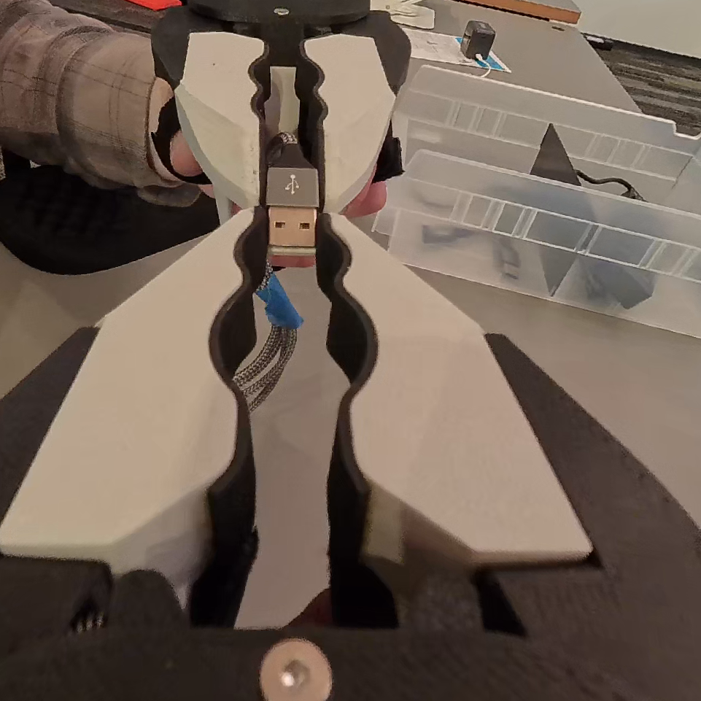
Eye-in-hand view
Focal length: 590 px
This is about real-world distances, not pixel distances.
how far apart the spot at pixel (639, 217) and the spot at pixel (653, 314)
around 10 cm
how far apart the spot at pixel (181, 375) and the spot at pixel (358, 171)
around 9 cm
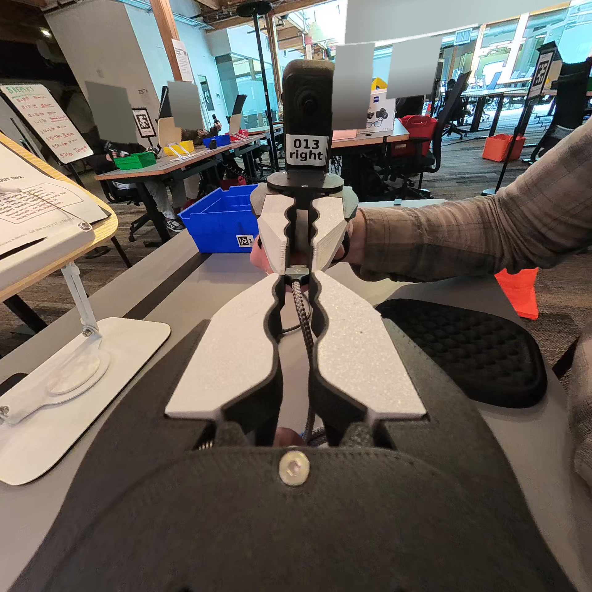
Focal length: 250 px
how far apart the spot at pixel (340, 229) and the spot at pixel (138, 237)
around 337 cm
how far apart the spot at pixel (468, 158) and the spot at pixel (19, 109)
around 495 cm
